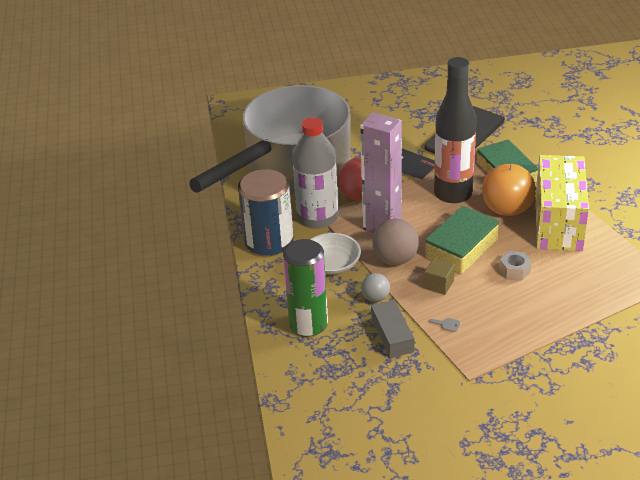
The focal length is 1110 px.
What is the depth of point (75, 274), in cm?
301.0
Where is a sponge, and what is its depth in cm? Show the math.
Location: (462, 238)
Opposite edges: (445, 222), (479, 256)
Apparent span = sqrt((479 - 445)^2 + (256 - 222)^2) = 48 px
Physical span: about 7.0 cm
Depth = focal length * physical span / apparent span = 1110 * 7.0 / 48 = 161.9 cm
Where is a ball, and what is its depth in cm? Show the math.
Location: (375, 287)
Opposite edges: (365, 297), (385, 277)
Apparent span = sqrt((385 - 365)^2 + (297 - 277)^2) = 28 px
Physical span: about 3.9 cm
Depth = focal length * physical span / apparent span = 1110 * 3.9 / 28 = 154.6 cm
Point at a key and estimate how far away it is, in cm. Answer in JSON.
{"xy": [447, 324], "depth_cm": 149.5}
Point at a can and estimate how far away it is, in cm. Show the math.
Location: (306, 287)
Opposite edges: (286, 289), (325, 285)
Apparent span = sqrt((325 - 286)^2 + (289 - 285)^2) = 39 px
Physical span: about 5.2 cm
Depth = focal length * physical span / apparent span = 1110 * 5.2 / 39 = 148.0 cm
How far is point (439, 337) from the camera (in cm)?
148.1
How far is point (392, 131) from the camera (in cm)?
153.0
